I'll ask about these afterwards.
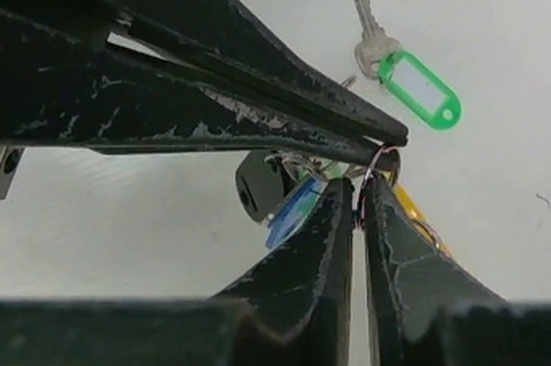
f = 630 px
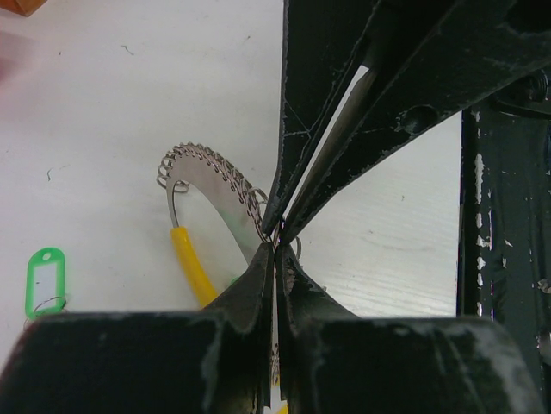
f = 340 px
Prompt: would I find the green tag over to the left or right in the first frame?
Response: Right

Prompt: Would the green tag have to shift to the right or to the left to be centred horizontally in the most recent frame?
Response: Right

